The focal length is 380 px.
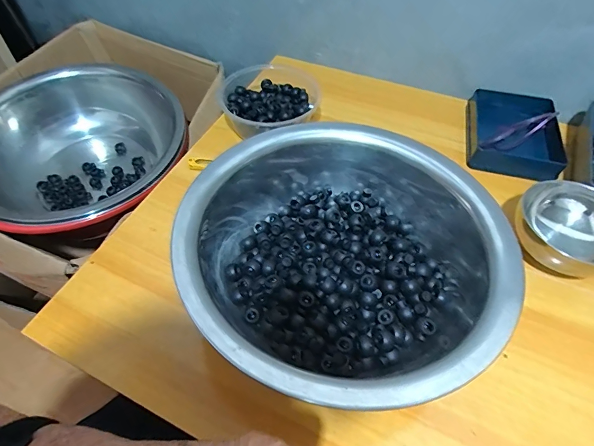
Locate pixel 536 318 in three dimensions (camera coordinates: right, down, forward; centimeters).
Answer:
(23.8, 9.6, 40.4)

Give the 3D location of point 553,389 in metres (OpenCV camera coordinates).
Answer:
(0.224, 0.147, 0.357)

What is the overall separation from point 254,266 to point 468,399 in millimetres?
226

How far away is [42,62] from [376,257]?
0.736m

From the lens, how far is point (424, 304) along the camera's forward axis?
36.9 cm

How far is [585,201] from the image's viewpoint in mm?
428

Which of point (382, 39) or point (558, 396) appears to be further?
point (382, 39)

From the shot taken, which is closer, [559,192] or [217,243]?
[217,243]

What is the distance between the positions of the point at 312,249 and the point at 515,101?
0.420 meters

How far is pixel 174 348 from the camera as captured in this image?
0.362 m

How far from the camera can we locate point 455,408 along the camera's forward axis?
0.344 meters

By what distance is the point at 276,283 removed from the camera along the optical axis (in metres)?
0.366

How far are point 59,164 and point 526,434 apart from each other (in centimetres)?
74.8

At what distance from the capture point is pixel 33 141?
613mm

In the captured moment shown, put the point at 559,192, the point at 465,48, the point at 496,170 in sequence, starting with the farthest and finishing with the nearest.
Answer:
the point at 465,48, the point at 496,170, the point at 559,192

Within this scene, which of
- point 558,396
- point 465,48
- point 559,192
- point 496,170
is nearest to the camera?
point 558,396

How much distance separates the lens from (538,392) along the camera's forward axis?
0.356m

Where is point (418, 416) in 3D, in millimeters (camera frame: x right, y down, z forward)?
(103, 165, 336)

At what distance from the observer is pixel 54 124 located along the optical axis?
24.64 inches

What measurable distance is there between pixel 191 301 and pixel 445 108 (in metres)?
0.512

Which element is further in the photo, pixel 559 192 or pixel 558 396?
pixel 559 192

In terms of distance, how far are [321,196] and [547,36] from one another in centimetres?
37.9

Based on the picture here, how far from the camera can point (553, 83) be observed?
56.8 cm
